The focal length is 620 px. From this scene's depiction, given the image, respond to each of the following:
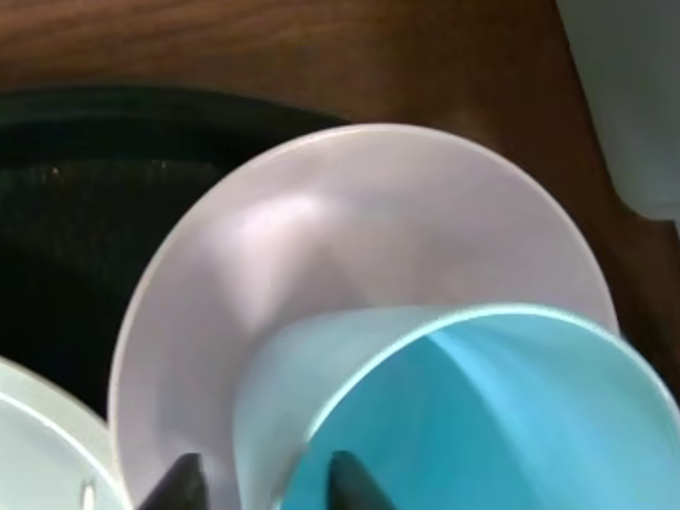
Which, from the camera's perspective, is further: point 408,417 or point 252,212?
point 408,417

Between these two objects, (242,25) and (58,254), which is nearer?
(58,254)

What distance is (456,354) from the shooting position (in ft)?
0.471

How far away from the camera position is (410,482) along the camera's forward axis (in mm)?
161

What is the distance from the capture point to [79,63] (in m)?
0.165

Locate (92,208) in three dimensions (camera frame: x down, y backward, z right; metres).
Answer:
(-0.013, -0.162, -0.067)

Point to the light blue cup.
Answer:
(500,476)

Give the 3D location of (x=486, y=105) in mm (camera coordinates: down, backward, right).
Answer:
(-48, -207, 47)

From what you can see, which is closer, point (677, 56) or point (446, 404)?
point (446, 404)

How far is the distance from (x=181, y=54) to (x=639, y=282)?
0.560ft

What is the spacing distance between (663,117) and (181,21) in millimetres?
148

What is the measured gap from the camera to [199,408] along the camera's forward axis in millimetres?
135

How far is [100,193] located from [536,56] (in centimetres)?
14.8

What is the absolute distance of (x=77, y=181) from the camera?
0.160 metres

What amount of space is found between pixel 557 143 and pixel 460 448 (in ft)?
0.375

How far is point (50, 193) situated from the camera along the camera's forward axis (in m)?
0.158

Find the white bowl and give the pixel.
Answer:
[309, 246]

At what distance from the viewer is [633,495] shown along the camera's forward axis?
114 millimetres

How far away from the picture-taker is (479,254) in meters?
0.162
